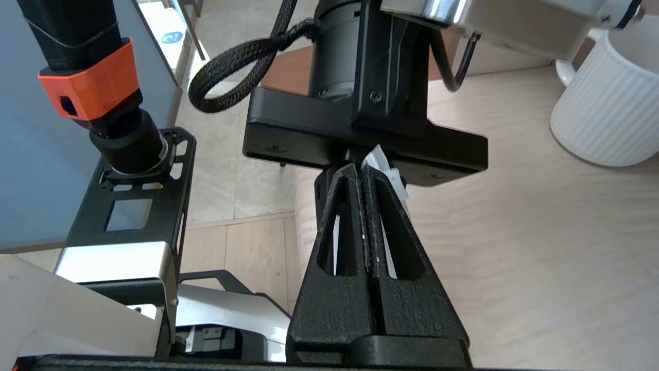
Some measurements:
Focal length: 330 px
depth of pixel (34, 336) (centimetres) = 23.2
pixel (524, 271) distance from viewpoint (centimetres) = 25.4
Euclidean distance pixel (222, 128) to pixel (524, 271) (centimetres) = 145.3
